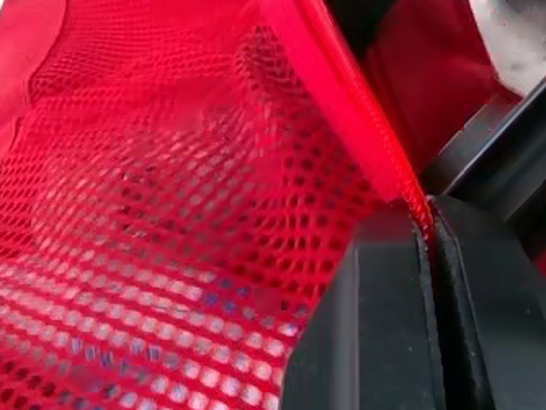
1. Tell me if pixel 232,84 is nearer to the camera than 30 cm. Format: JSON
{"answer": true}
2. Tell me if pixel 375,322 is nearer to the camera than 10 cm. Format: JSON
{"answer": true}
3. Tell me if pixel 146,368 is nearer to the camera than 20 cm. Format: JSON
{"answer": true}
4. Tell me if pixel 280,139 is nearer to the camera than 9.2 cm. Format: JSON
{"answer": false}
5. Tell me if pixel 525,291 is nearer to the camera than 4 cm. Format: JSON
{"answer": false}
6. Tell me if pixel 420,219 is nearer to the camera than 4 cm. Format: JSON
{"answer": false}
